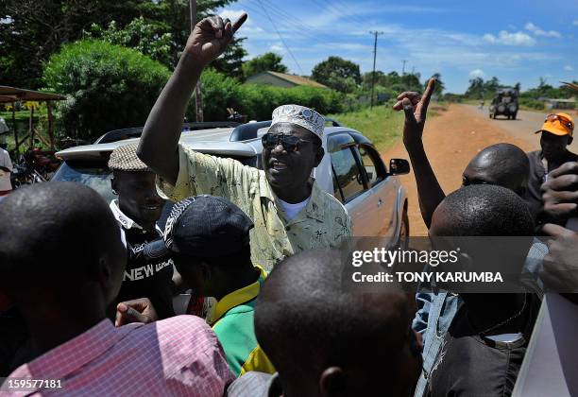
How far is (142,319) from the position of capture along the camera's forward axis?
5.55 ft

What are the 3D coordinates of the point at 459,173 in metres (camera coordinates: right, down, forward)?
(4.91, -0.72, 13.09)

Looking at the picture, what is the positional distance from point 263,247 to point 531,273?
3.74ft

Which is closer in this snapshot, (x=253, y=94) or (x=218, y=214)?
(x=218, y=214)

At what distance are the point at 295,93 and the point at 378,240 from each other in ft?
110

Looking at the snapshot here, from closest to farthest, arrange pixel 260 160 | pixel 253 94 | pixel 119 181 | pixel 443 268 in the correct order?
pixel 443 268, pixel 119 181, pixel 260 160, pixel 253 94

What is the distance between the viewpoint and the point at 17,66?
2238 centimetres

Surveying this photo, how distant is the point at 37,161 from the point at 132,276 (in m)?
8.49

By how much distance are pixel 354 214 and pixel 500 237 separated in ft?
8.55

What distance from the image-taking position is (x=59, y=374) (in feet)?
3.39

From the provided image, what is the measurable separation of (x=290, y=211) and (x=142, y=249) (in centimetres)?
76

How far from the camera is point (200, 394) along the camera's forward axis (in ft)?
3.69

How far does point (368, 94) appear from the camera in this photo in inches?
2611

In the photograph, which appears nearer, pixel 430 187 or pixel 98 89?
pixel 430 187

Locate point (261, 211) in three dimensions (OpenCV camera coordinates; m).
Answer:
(-0.14, 0.06, 2.23)

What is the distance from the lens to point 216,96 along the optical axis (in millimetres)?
20297

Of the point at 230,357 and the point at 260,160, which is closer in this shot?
the point at 230,357

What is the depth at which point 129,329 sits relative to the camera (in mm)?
1163

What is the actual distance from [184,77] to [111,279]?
104 cm

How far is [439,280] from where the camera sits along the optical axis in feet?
5.12

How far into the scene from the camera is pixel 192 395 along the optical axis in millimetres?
1114

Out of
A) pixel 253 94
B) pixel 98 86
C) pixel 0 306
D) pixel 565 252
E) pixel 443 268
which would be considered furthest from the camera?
pixel 253 94

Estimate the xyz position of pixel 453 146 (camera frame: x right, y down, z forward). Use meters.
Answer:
(7.18, -2.28, 19.78)
